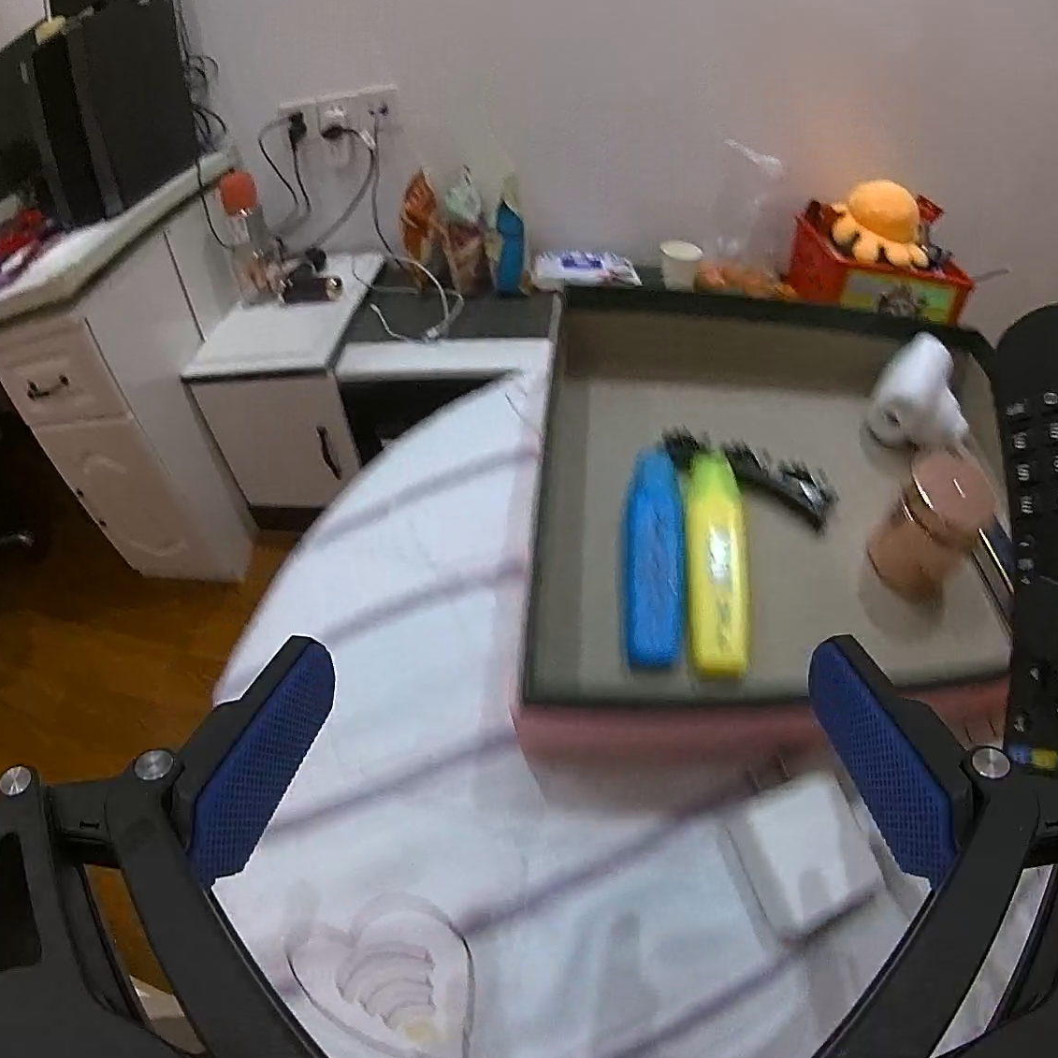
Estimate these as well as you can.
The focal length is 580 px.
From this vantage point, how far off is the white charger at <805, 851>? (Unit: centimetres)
15.0 cm
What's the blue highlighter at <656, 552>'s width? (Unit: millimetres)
28 mm
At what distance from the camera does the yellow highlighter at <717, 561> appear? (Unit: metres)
0.235 m
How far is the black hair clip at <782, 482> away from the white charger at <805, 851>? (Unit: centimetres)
17.4 cm
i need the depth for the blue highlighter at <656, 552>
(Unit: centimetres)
24.1 cm
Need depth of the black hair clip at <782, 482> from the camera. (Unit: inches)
10.7 in
